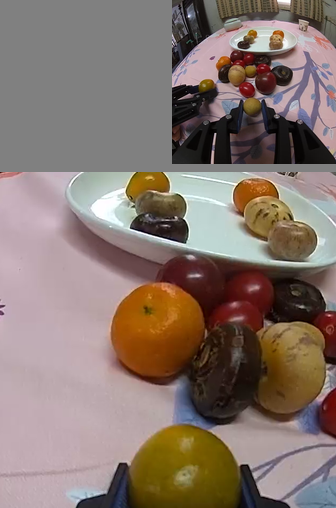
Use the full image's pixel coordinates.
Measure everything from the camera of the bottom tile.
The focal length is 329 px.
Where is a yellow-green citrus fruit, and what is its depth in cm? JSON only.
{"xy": [184, 484], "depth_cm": 9.4}
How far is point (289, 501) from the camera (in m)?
0.13
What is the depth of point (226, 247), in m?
0.25
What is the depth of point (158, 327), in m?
0.14
